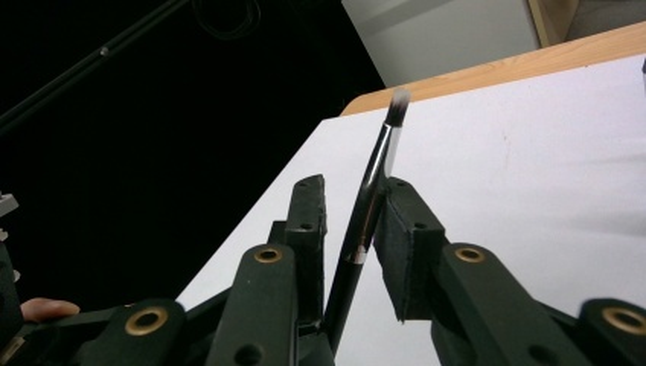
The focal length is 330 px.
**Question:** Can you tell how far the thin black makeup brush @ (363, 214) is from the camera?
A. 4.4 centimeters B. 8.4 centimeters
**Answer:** B

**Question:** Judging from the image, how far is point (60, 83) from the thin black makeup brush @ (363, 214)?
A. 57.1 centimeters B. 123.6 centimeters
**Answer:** B

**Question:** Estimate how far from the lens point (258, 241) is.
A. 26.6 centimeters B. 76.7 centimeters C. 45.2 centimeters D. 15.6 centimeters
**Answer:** C

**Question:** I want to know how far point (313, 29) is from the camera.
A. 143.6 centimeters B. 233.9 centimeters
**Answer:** A

